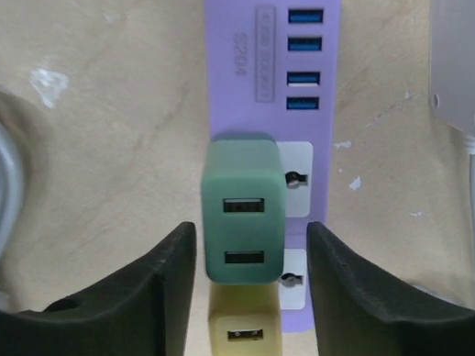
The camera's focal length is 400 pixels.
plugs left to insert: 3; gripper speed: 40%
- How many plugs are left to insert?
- 3 plugs
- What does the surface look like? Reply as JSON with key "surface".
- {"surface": "beige with pale blotches"}
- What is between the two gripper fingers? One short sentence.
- It is a green plug-like block with two dark slots.
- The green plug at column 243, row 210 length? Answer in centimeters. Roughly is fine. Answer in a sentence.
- I'd say 5 centimeters.
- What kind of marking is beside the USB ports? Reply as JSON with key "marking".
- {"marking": "raised lettering"}
